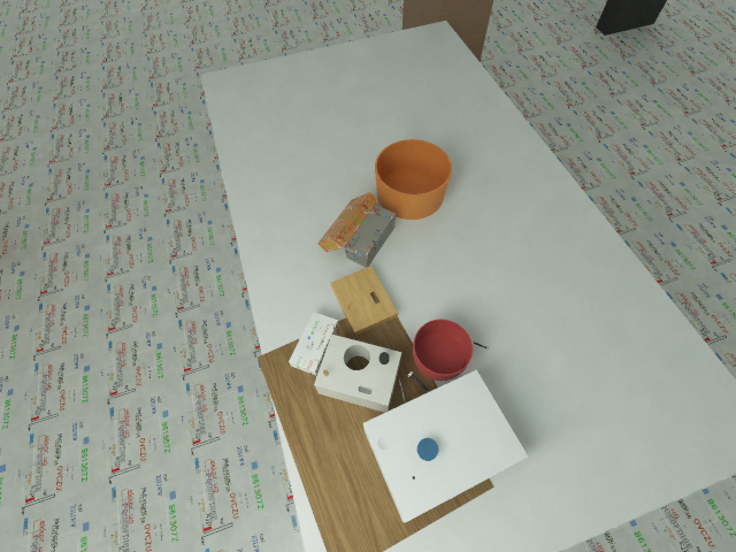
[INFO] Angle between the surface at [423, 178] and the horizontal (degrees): 1°
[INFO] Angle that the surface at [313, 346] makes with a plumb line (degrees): 90°
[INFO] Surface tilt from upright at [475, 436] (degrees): 90°
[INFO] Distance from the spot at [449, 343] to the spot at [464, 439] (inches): 7 in
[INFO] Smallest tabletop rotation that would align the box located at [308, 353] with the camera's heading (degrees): 23°
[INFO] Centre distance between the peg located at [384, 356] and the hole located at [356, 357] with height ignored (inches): 2 in
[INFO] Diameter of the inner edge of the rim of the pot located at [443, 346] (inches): 4 in
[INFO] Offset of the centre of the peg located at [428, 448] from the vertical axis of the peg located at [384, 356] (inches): 6 in
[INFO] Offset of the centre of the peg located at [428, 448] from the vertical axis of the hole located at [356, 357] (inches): 7 in
